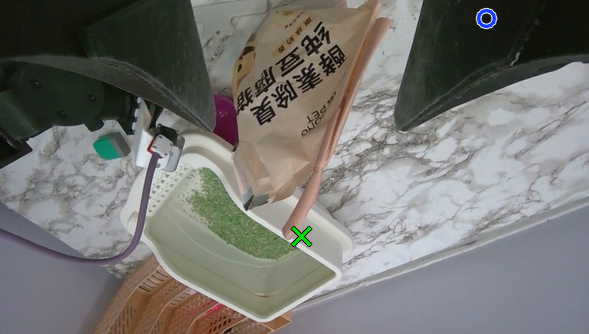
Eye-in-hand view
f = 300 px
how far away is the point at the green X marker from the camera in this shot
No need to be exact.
492 mm
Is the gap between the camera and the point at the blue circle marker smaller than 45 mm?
no
